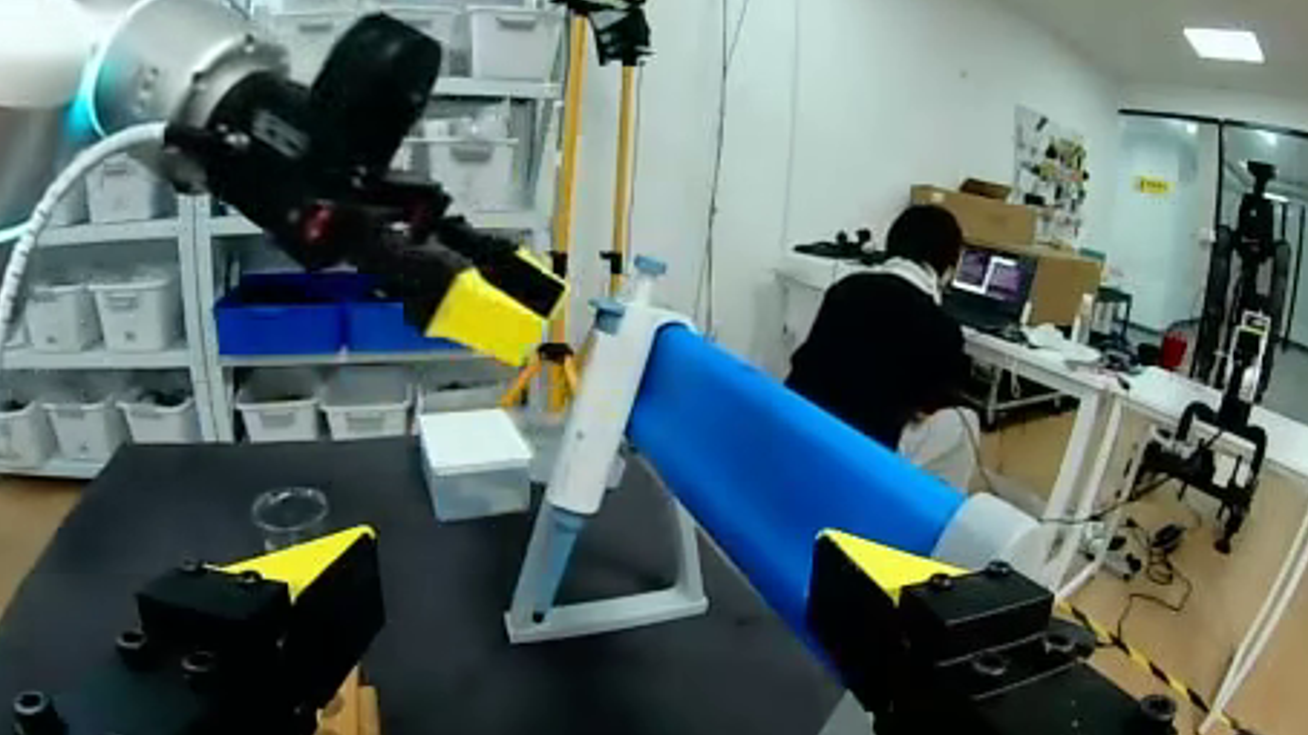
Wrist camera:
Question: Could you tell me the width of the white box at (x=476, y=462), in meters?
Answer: ~0.109 meters.

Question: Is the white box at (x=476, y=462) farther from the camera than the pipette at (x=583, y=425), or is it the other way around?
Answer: The white box.

